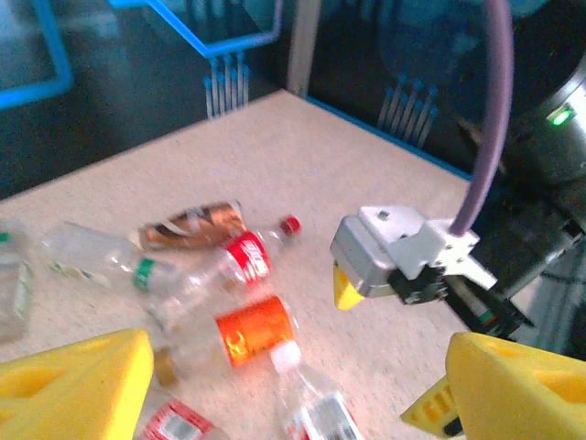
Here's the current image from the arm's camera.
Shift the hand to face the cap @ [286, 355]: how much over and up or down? In the plane at right angles to the fingers, the tool must move to align with the cap @ [286, 355] by 1.3 cm left and 23.5 cm down.
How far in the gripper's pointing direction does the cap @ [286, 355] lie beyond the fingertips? The remaining forward travel before the fingers are even with the cap @ [286, 355] is 21.0 cm.
